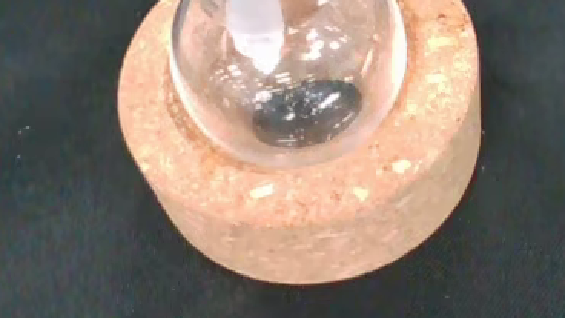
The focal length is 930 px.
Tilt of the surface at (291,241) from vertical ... 1 degree
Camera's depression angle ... 56 degrees
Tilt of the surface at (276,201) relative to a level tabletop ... 5 degrees
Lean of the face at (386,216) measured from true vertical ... 1 degree
